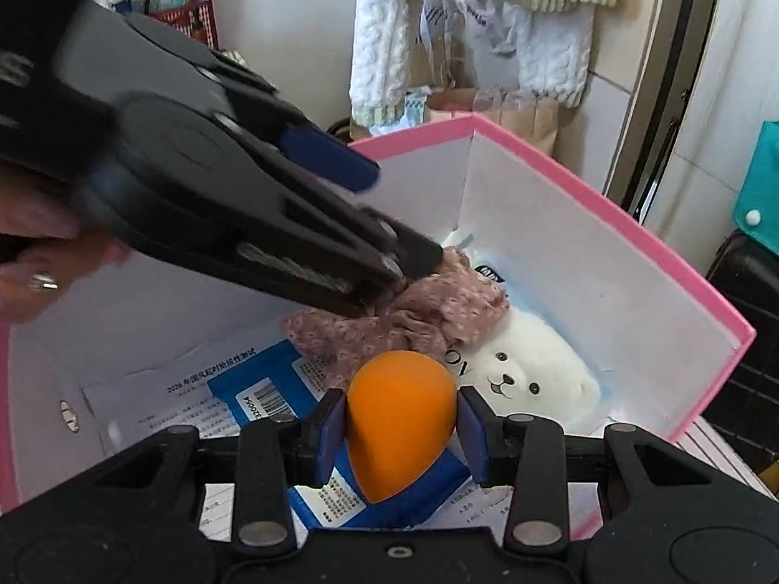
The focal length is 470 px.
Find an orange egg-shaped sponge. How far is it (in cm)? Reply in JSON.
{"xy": [402, 398], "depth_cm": 12.7}
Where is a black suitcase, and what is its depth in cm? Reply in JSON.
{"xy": [765, 412], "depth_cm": 61.7}
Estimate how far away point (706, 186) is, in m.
0.774
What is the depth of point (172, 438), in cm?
8.1
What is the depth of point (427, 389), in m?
0.130
